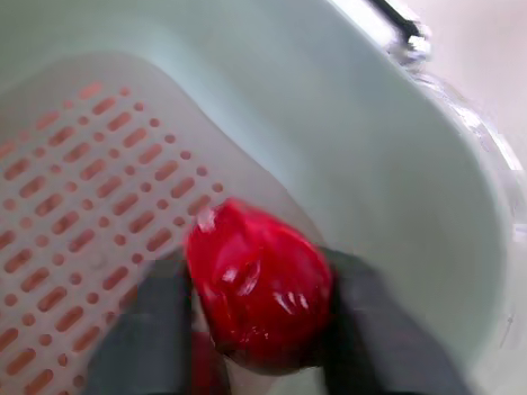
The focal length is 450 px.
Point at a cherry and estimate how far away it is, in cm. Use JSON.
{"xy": [257, 283], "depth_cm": 7.1}
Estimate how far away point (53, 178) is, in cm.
15.3
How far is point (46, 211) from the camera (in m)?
0.149
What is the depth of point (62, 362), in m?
0.137
